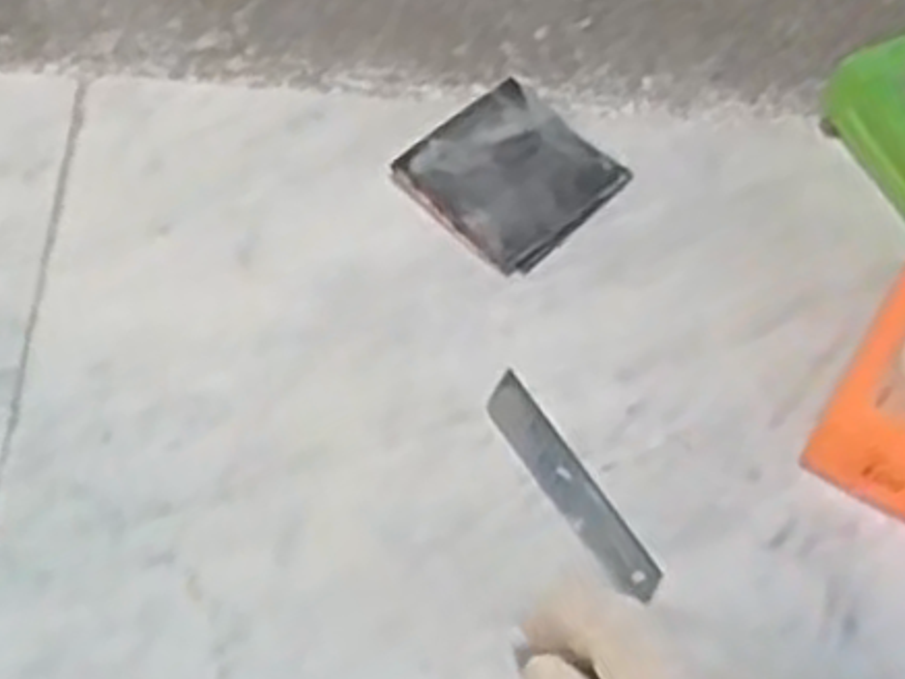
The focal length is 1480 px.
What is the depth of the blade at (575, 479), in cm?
53.6
